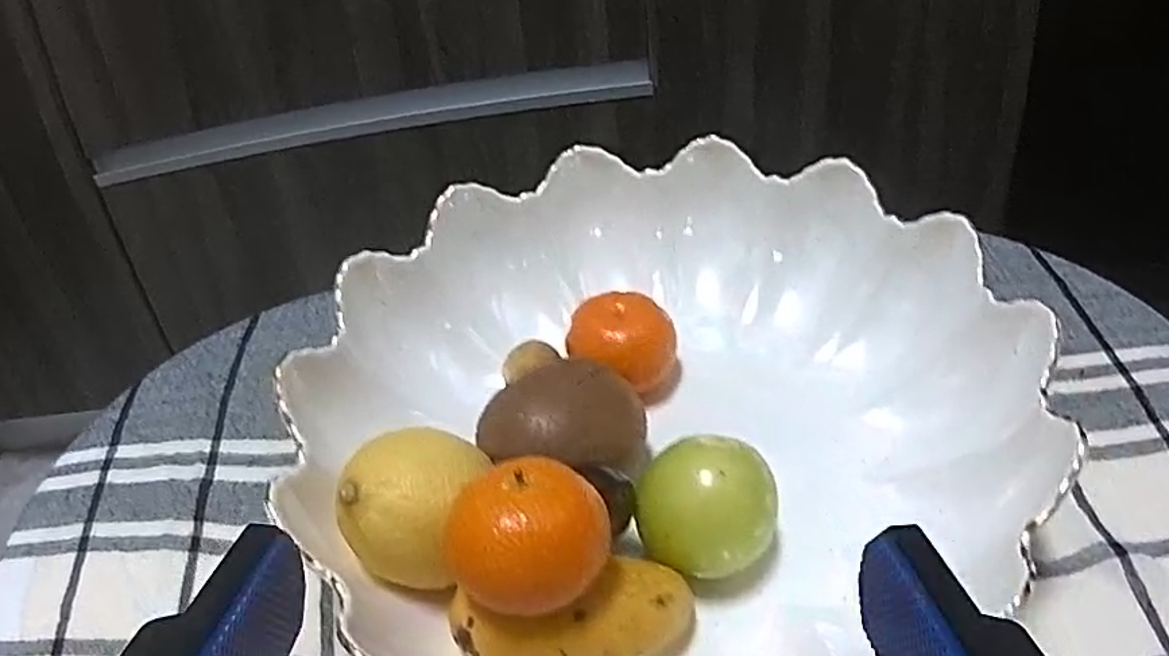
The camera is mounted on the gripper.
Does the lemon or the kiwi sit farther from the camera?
the kiwi
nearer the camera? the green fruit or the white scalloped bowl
the green fruit
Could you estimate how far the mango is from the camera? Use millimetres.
around 231 mm
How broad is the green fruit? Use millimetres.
around 47 mm
